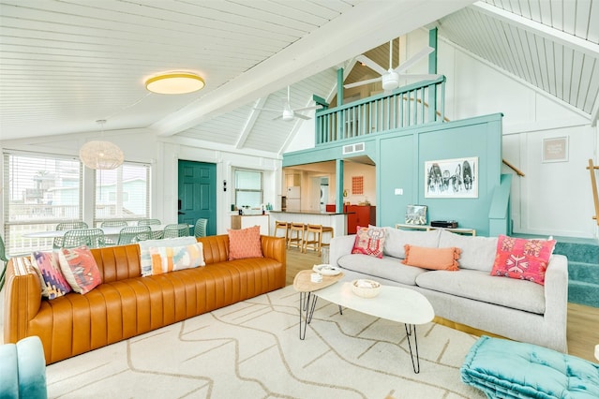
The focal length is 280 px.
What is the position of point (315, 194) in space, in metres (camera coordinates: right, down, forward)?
(0.60, -0.19, 10.56)

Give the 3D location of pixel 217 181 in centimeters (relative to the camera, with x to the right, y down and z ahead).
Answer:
(-210, -47, 718)

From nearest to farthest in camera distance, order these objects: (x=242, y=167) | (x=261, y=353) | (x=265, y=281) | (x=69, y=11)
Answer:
(x=69, y=11), (x=261, y=353), (x=265, y=281), (x=242, y=167)

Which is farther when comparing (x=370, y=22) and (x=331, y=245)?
(x=331, y=245)

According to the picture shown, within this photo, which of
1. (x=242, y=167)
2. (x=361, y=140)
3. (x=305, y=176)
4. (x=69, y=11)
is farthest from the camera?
(x=305, y=176)

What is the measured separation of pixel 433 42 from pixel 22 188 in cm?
770

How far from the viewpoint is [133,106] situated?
3820 millimetres

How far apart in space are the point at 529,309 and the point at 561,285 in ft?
1.00

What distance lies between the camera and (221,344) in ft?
7.62

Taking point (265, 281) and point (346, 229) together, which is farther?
point (346, 229)

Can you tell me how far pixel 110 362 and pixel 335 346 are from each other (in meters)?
1.71

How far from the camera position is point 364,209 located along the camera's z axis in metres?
8.37

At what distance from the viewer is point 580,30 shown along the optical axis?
2674 mm

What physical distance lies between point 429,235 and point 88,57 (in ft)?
12.6

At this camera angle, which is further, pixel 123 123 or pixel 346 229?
pixel 346 229

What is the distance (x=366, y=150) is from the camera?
6210 millimetres

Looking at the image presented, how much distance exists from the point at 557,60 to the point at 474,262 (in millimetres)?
2989

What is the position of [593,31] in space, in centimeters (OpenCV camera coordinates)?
(269, -154, 255)

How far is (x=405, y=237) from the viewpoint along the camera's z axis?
11.8 ft

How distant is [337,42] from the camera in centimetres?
259

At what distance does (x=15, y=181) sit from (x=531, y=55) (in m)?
8.12

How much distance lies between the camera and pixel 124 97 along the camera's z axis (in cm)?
339

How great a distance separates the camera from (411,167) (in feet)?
17.9
